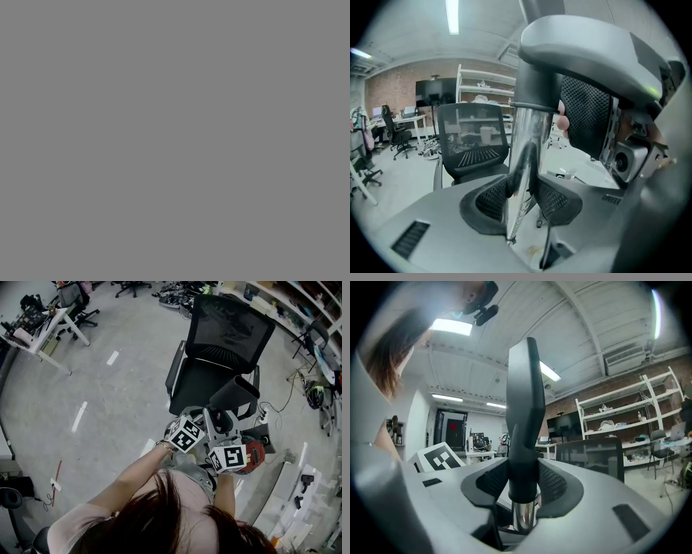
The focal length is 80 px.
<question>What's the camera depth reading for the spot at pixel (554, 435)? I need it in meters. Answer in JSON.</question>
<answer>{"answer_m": 2.9}</answer>
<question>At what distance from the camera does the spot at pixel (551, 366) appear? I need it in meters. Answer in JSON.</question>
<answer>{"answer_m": 2.1}</answer>
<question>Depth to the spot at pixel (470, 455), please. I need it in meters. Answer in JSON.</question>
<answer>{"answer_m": 1.4}</answer>
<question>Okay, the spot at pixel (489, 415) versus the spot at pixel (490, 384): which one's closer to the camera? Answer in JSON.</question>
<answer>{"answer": "spot at pixel (490, 384)"}</answer>
